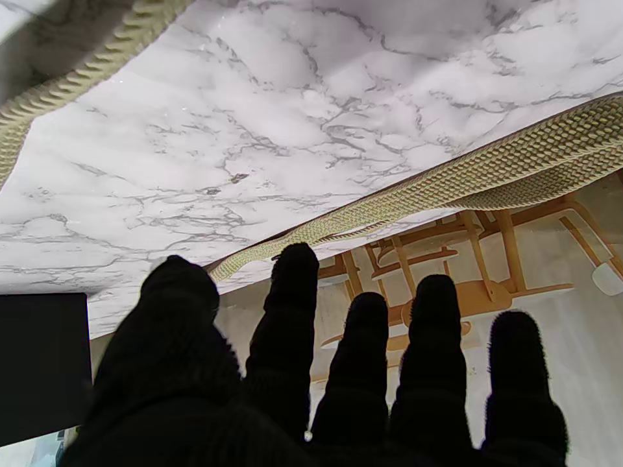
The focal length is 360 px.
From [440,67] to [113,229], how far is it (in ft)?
0.834

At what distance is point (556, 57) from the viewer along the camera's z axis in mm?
179

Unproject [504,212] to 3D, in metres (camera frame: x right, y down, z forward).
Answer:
(0.331, -0.036, 0.580)

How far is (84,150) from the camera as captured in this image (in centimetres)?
18.7

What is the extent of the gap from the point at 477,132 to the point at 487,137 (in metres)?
0.014

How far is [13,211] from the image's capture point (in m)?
0.231

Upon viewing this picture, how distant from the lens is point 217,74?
0.507ft

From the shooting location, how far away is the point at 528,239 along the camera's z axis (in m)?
0.556

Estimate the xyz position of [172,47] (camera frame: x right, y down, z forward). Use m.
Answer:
(-0.051, -0.068, 0.138)

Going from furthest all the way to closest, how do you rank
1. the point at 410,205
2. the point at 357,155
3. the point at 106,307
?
1. the point at 106,307
2. the point at 410,205
3. the point at 357,155

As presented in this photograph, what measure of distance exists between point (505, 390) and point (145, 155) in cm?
19.9

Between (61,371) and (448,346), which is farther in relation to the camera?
(61,371)

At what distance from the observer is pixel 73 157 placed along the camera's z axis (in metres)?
0.191

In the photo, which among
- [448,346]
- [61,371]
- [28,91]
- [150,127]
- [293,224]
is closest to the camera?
[448,346]

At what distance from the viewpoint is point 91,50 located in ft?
0.436

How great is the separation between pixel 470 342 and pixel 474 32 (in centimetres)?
50.0

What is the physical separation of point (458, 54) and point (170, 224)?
23.8 centimetres

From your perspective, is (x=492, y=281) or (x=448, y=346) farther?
(x=492, y=281)

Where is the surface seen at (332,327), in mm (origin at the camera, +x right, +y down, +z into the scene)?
(40, 171, 640)

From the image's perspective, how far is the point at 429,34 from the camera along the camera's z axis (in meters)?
0.151

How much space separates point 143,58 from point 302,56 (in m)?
0.061

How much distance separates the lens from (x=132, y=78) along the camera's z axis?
0.150 m
